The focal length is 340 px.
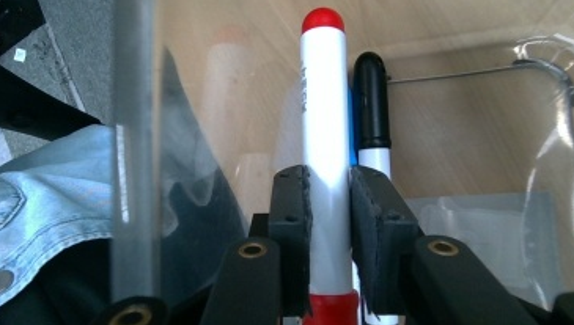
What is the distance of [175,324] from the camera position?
0.063 metres

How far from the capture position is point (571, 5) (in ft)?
0.504

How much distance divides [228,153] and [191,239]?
0.056 meters

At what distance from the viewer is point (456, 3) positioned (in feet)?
0.553

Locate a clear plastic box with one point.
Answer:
[136,99]

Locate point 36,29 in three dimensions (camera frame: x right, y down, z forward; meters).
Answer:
(-0.795, -0.425, 1.119)

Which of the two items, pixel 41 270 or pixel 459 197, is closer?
pixel 459 197

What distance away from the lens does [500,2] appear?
0.163 meters

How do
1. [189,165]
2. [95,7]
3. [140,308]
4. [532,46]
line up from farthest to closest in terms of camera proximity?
[95,7] → [189,165] → [532,46] → [140,308]

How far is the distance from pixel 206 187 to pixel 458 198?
135 millimetres

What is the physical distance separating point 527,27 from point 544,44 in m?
0.011

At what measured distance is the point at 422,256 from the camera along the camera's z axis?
69 mm

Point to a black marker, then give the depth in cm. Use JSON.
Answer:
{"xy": [371, 105], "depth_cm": 15.6}

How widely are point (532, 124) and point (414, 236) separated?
12.1 centimetres

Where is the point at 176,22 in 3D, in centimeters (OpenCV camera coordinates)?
(-6.8, -8.6, 21.5)

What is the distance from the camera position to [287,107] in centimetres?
19.0

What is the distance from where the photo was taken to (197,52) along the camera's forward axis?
0.685ft

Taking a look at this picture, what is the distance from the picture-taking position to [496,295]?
0.187 ft

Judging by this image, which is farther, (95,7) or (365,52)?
(95,7)
